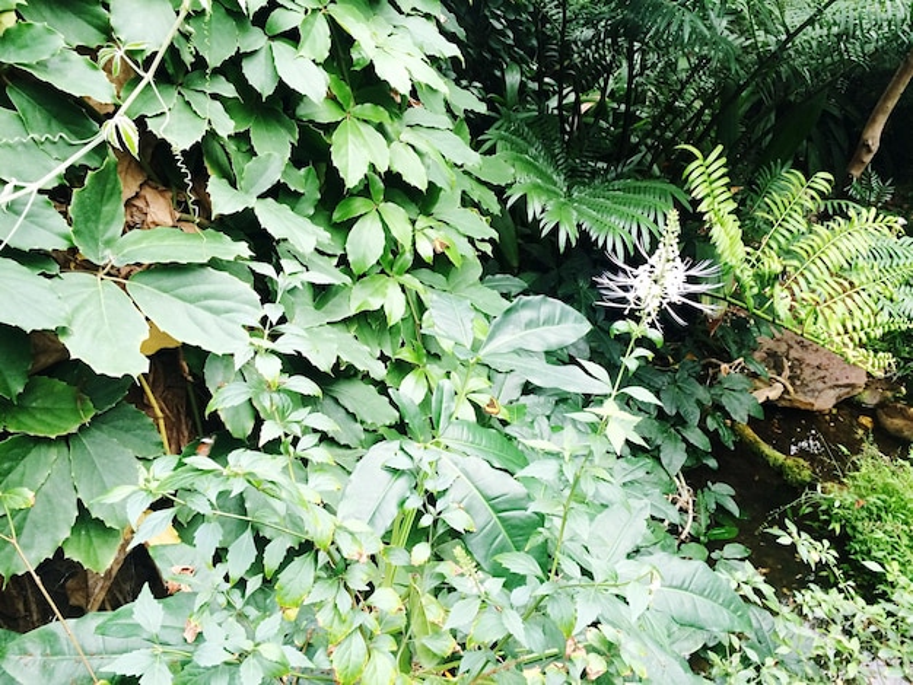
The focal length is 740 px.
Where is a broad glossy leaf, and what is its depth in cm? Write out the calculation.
Position in the image: (175, 247)
Opposite edges: (114, 248), (247, 247)
Size in the image = sqrt((247 - 114)^2 + (248 - 247)^2) = 133 px
True size: about 15.2 cm
Distance from the camera = focal length * true size / size in the image = 740 * 15.2 / 133 = 84.6 cm
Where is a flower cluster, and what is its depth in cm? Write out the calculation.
Position in the image: (659, 280)
Opposite edges: (603, 295), (715, 265)
Size in the image = sqrt((715 - 603)^2 + (295 - 265)^2) = 116 px
True size: about 12.5 cm
Distance from the camera = focal length * true size / size in the image = 740 * 12.5 / 116 = 79.7 cm
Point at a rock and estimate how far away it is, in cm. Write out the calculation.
Position in the image: (808, 372)
Opposite edges: (757, 349), (856, 394)
Size in the image = sqrt((856 - 757)^2 + (394 - 349)^2) = 109 px
True size: about 32.3 cm
Distance from the camera = focal length * true size / size in the image = 740 * 32.3 / 109 = 219.3 cm
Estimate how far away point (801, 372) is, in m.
2.197
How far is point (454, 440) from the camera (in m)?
0.855
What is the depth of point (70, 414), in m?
0.847
